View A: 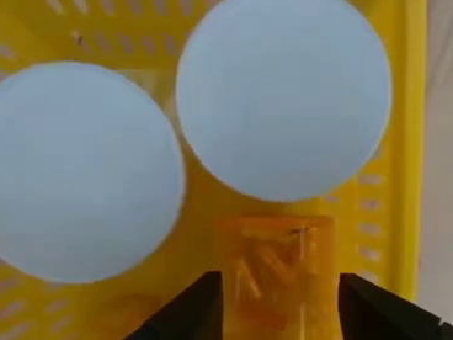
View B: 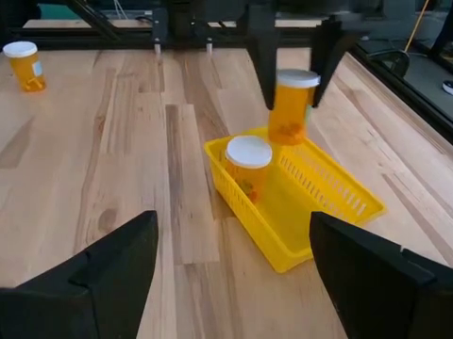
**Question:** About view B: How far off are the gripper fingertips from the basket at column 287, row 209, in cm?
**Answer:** 24.2 centimeters

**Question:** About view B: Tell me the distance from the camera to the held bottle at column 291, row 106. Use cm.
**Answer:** 28.0 centimeters

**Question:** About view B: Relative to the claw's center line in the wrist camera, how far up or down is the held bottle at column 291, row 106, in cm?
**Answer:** 1.2 centimeters up

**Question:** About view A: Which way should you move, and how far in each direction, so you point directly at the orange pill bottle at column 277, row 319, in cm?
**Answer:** 0.3 centimeters to the left and 0.7 centimeters down

